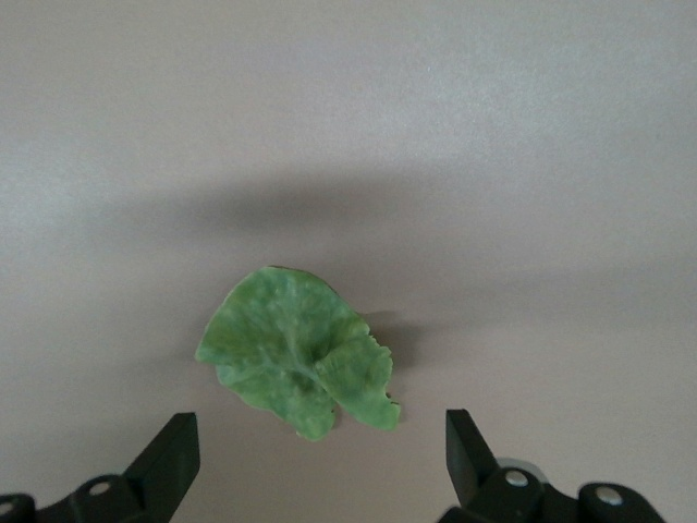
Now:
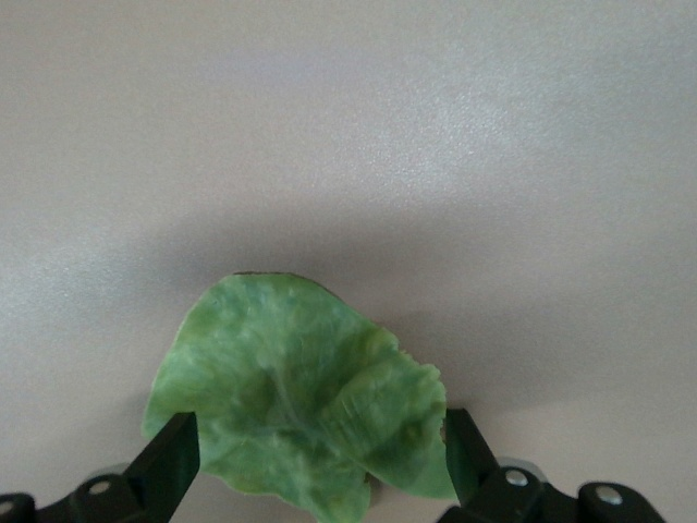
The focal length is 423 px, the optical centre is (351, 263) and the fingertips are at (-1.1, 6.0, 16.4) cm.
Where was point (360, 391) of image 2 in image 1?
[340, 356]
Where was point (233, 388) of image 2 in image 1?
[258, 339]
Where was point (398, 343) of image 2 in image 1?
[369, 330]
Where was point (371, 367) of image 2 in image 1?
[350, 342]
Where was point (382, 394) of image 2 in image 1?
[354, 360]
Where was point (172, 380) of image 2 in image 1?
[219, 327]
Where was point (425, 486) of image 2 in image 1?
[370, 418]
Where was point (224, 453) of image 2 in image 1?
[245, 379]
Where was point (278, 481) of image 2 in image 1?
[275, 402]
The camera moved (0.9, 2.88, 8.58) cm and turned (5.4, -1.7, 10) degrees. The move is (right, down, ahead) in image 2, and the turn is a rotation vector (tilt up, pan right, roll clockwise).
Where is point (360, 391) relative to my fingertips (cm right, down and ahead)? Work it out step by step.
In image 1: (340, 356)
Lens distortion: small, but there's too little parallax to triangulate reliably
Depth ≈ 15.1 cm
Right of the camera = (x − centre x) × depth / focal length = (360 − 351) × 15.1 / 423 = 0.3 cm
Down from the camera = (y − centre y) × depth / focal length = (391 − 263) × 15.1 / 423 = 4.6 cm
Offset = (right, down, depth) − fingertips = (0.3, 4.6, 15.1) − (-1.1, 6.0, 16.4) = (1.4, -1.4, -1.3) cm
Between the fingers? maybe
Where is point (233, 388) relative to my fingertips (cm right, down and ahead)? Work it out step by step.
In image 1: (258, 339)
Lens distortion: small
With the camera's turn undone = (258, 339) rotated by (-5.4, 1.7, -10) degrees = (287, 395)
Parallax in x = 287 − 233 = 54 px
Pixels from centre = 287 − 351 = -64 px
Depth = (focal length × move right − pixels from centre × move ahead) / parallax = (423 × 0.9 − (-64) × 8.58) / 54 = (380.7 − (-549.12)) / 54 = 929.82 / 54 = 17.2 cm
Right of the camera = (x − centre x) × depth / focal length = (233 − 351) × 17.2 / 423 = -4.8 cm
Down from the camera = (y − centre y) × depth / focal length = (388 − 263) × 17.2 / 423 = 5.1 cm
Offset = (right, down, depth) − fingertips = (-4.8, 5.1, 17.2) − (-1.1, 6.0, 16.4) = (-3.7, -0.9, 0.8) cm
Between the fingers? maybe
